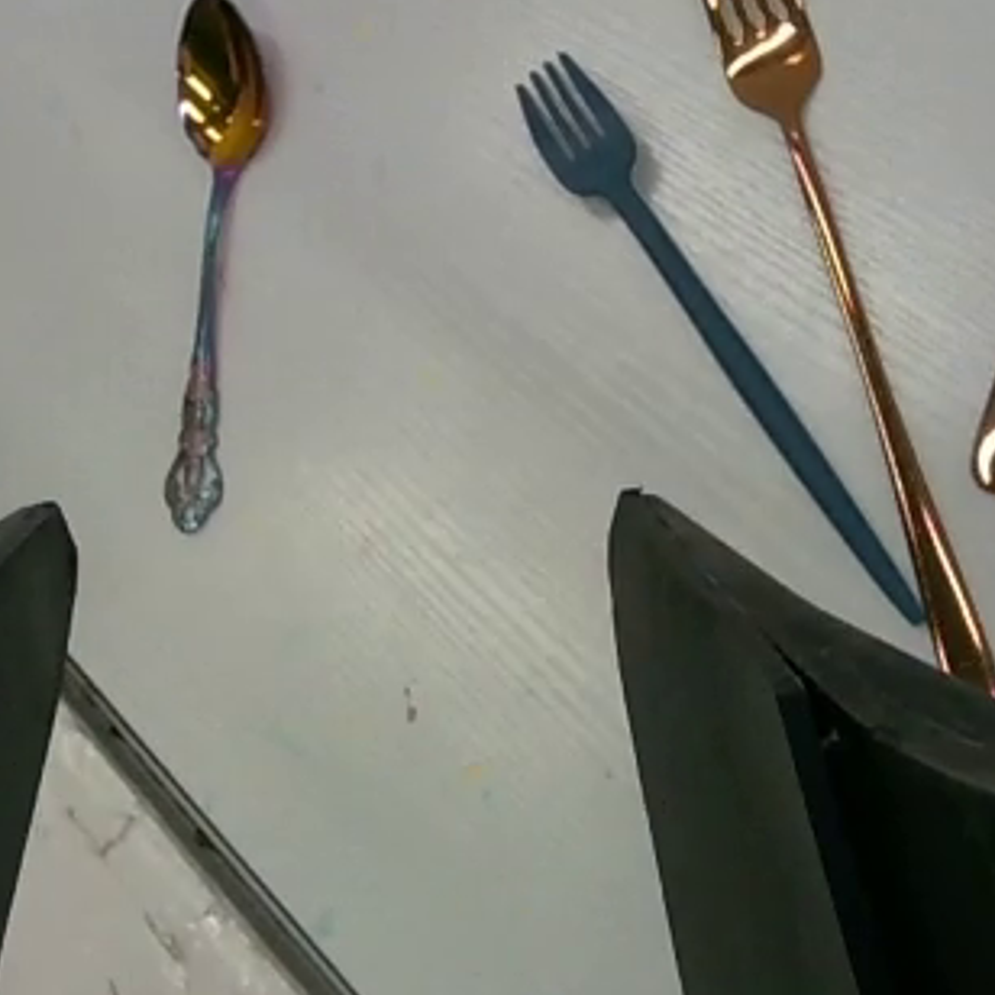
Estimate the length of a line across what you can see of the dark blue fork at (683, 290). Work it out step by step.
Physical size: about 16.6 cm
Opposite edges: (539, 73), (892, 602)
Apparent size = sqrt((892 - 539)^2 + (602 - 73)^2) = 636 px
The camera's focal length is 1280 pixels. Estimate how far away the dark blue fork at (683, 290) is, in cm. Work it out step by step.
Depth = focal length * physical size / apparent size = 1280 * 16.6 / 636 = 33.4 cm
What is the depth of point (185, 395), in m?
0.40
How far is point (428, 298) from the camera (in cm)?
36.3
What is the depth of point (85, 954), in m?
0.38
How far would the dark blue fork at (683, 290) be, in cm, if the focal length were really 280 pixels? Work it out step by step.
Depth = focal length * physical size / apparent size = 280 * 16.6 / 636 = 7.3 cm
